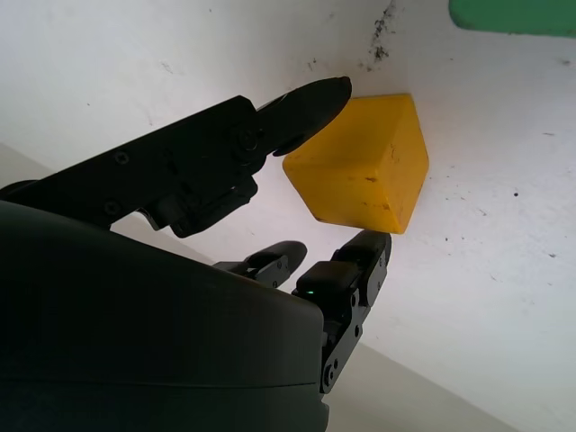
### between the spot at <17, 83> and the spot at <552, 232> which is further from camera
Tell me briefly.
Farther: the spot at <17, 83>

### How far from the camera would you say the spot at <521, 244> is? Round it. Tell me briefly.
Maybe 0.20m.

### Has the spot at <291, 213> got more than 0.71m of space between it and the camera? Reply YES or NO.
NO

